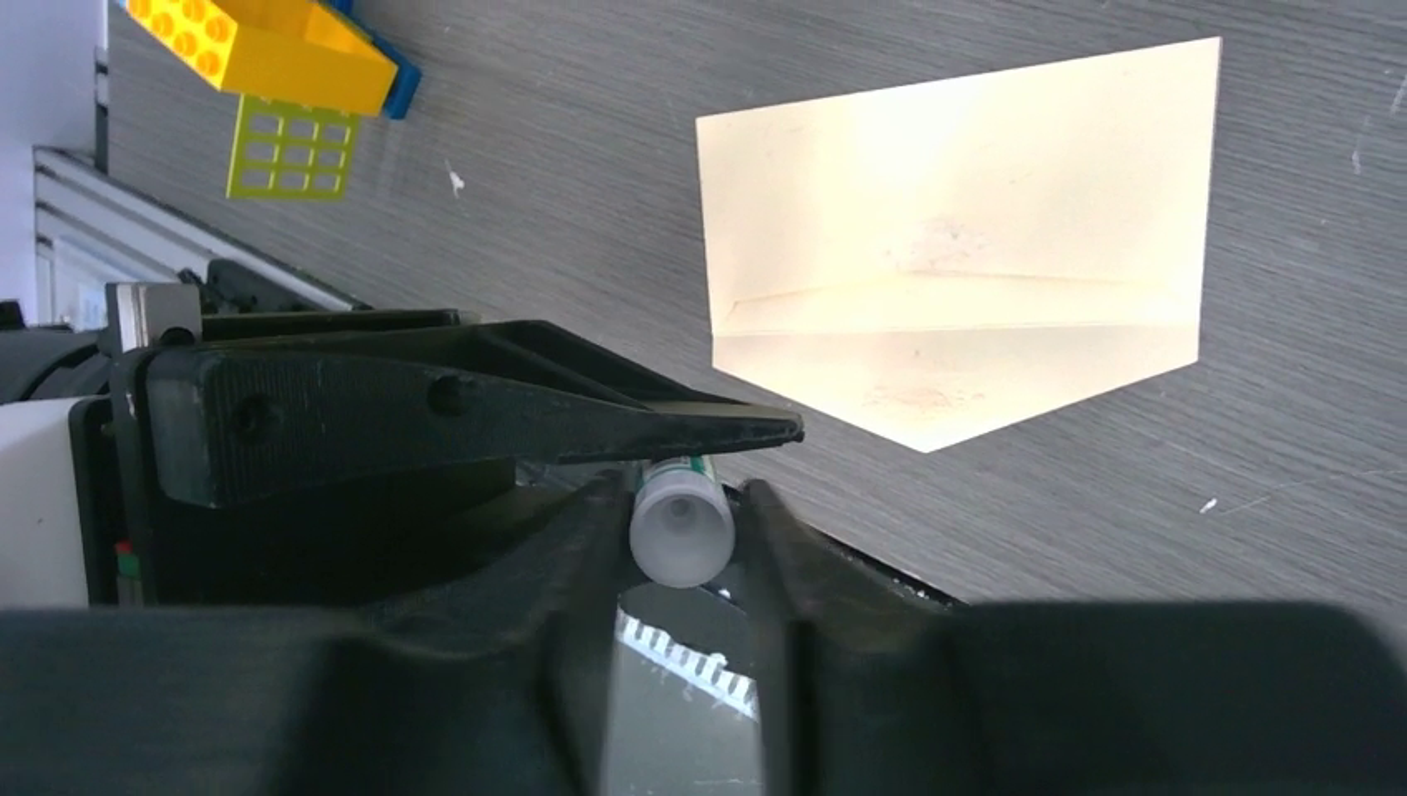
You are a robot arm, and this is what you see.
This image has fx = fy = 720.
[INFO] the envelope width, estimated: 220 millimetres
